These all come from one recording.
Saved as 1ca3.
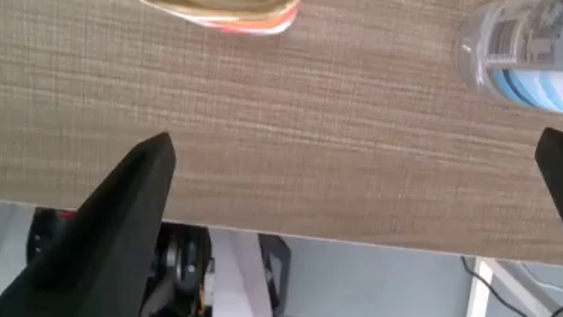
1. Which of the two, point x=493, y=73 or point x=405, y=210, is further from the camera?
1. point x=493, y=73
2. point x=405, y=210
2
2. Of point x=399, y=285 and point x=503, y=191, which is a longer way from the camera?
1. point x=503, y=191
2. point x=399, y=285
2
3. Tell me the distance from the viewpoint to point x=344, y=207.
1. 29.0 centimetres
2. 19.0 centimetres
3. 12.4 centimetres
1
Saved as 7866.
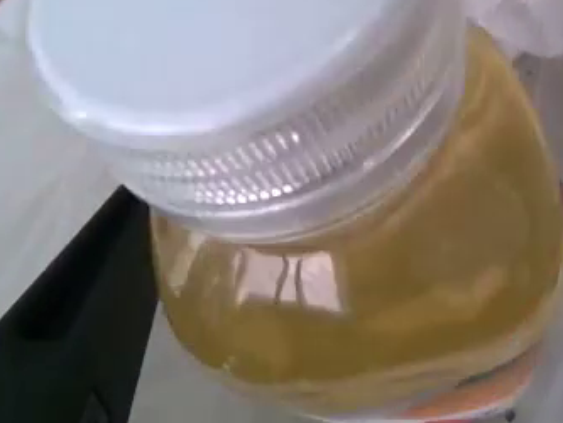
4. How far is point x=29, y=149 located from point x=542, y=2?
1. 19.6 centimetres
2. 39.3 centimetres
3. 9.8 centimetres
1
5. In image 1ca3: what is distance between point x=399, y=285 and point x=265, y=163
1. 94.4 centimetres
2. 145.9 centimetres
1
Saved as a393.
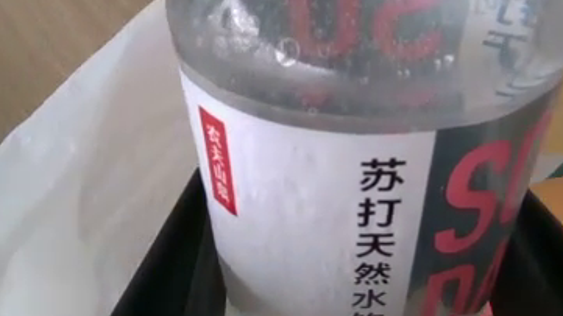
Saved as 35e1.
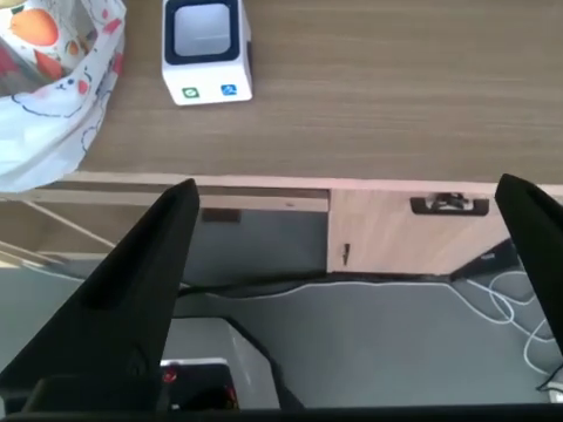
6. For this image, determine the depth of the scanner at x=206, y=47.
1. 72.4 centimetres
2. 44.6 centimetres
2
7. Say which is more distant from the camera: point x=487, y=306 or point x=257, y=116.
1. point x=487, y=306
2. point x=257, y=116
1
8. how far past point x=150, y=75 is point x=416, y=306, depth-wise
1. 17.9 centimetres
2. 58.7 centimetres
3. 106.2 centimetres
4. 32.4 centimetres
2
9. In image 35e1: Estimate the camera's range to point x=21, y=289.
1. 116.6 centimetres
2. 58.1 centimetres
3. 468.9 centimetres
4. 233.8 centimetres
1
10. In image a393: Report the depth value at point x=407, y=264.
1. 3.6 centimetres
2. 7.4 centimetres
2
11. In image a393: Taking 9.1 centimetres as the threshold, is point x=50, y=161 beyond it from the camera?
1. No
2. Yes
2
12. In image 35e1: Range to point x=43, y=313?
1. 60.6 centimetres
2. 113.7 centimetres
2
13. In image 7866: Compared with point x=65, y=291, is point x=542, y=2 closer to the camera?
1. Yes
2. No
2
